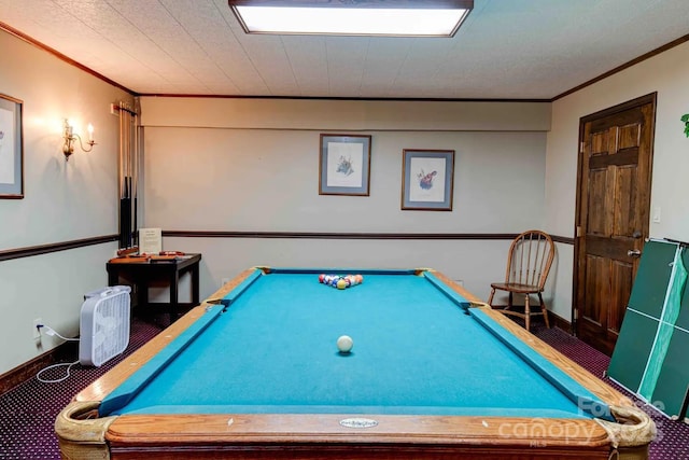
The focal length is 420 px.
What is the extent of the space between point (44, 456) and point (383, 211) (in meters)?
3.26

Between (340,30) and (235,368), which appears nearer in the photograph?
(235,368)

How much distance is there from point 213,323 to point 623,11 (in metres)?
2.62

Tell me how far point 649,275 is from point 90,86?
4.37m

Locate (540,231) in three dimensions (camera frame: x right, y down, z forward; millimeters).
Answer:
(1980, 11, 4270)

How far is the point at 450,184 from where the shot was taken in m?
4.35

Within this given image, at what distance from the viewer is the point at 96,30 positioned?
2611mm

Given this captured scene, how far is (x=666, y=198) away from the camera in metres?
2.75

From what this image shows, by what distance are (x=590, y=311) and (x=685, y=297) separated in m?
1.20

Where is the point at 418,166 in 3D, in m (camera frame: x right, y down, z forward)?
(0.75, -0.65, 4.34)

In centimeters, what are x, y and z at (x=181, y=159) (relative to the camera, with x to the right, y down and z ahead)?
(-165, -71, 429)

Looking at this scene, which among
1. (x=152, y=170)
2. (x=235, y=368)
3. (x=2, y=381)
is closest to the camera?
(x=235, y=368)

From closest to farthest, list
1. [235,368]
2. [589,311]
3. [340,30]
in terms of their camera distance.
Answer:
1. [235,368]
2. [340,30]
3. [589,311]

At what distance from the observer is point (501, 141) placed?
4.36 metres

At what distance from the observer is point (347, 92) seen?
404cm

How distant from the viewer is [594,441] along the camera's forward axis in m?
0.92

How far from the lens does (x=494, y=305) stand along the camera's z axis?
175 inches

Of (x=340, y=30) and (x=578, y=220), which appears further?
(x=578, y=220)

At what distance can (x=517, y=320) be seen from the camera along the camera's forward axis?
4.20 metres

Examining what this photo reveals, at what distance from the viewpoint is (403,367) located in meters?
1.32

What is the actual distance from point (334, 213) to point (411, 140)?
1.09 metres

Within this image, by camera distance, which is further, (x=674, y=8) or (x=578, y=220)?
(x=578, y=220)

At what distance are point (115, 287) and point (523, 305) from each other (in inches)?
152
